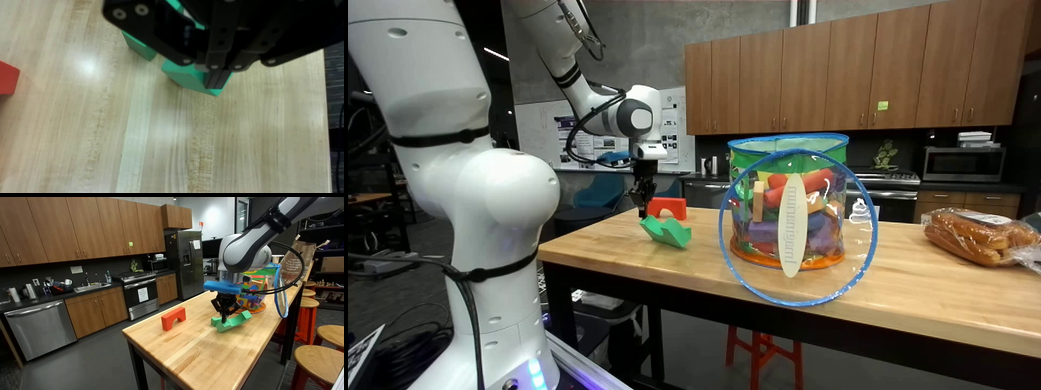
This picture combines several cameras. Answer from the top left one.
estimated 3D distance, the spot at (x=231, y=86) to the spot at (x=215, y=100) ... 2.6 centimeters
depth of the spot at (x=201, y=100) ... 23.4 centimeters
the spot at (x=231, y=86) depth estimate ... 23.4 centimeters
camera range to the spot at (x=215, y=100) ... 23.2 centimeters
